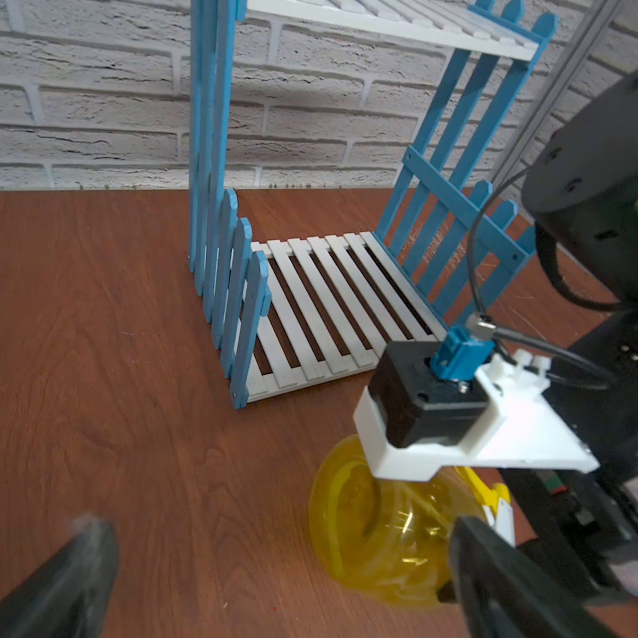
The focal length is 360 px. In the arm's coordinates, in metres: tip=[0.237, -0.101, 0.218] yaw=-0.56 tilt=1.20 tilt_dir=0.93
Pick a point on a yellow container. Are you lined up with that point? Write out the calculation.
Yellow container: pixel (382, 526)
Spot straight below the gripper: (230, 614)
Gap right in the picture ≈ 0.069 m
Gap up in the picture ≈ 0.027 m
Picture right, in the arm's axes = (cos(yaw), sin(yaw)) = (cos(-0.56), sin(-0.56)) = (0.847, -0.531)
Picture up, in the arm's axes = (-sin(yaw), cos(yaw)) = (0.531, 0.847)
Move = gap right * picture right + gap up * picture up = 0.069 * (0.847, -0.531) + 0.027 * (0.531, 0.847) = (0.073, -0.014) m
New position = tip + move = (0.237, -0.101) + (0.073, -0.014) = (0.310, -0.115) m
Length of the move = sqrt(0.073^2 + (-0.014)^2) = 0.074 m
Lined up (within 0.02 m)? 0.074 >= 0.02, so no
